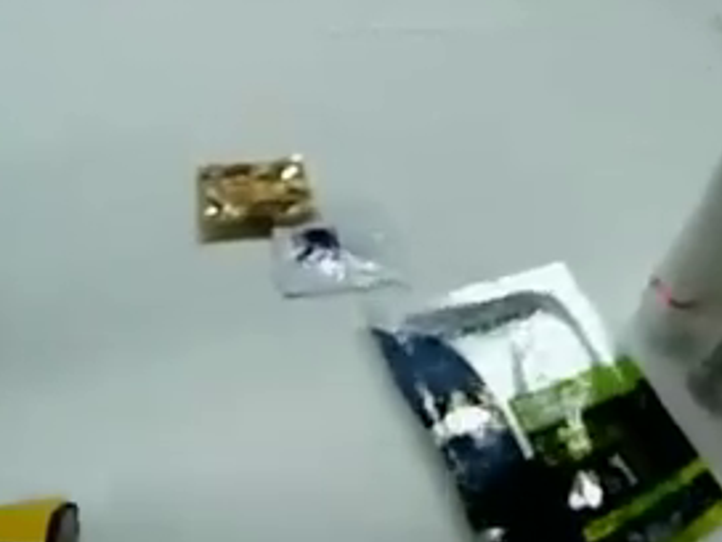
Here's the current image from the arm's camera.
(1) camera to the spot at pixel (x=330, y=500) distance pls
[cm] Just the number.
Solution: 19.9
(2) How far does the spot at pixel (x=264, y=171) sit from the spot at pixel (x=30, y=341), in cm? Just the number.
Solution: 16.8
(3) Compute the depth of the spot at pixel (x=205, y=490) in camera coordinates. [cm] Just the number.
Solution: 19.6
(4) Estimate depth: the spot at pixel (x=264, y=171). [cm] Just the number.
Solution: 33.1
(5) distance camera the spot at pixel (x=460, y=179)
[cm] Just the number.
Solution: 34.8
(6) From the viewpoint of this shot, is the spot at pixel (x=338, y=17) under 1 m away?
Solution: yep
